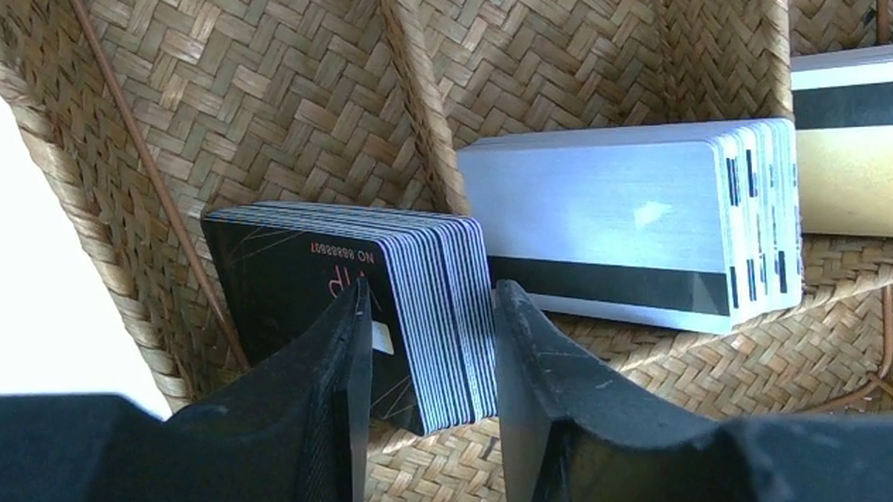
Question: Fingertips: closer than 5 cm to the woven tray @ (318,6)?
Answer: no

